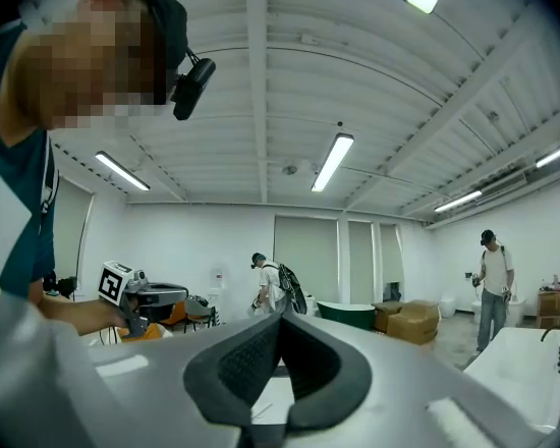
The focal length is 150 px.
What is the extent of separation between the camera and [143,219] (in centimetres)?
311.0

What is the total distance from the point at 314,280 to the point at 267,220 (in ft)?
5.72

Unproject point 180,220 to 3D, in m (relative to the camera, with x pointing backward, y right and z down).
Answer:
(-3.230, -2.313, -0.113)

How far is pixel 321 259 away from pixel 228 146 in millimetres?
2944

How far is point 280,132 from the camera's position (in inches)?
69.69

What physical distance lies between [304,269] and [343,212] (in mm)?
1722

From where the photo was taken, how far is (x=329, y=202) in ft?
11.38

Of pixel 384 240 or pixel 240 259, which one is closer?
pixel 240 259

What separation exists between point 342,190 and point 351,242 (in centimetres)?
139.3

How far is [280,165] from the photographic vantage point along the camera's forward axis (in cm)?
239.1

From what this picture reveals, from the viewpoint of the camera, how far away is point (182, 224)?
3209mm

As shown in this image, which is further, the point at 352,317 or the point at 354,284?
the point at 354,284

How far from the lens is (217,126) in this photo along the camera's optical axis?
164.2 cm

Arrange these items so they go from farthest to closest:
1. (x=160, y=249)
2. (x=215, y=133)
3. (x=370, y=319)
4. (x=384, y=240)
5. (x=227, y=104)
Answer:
(x=384, y=240), (x=160, y=249), (x=370, y=319), (x=215, y=133), (x=227, y=104)

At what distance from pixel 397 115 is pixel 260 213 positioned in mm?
2997

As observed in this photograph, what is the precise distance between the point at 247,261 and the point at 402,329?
3193mm

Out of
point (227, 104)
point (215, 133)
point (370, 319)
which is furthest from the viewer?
point (370, 319)

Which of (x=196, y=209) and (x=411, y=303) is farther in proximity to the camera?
(x=196, y=209)

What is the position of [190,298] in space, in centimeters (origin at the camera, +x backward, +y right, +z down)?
(-197.8, -136.3, 111.6)

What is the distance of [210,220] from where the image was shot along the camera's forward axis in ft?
10.88

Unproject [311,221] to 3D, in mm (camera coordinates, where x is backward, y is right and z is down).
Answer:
(-3693, 757, -67)

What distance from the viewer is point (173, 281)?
9.248 ft

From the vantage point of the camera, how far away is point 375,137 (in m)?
1.67
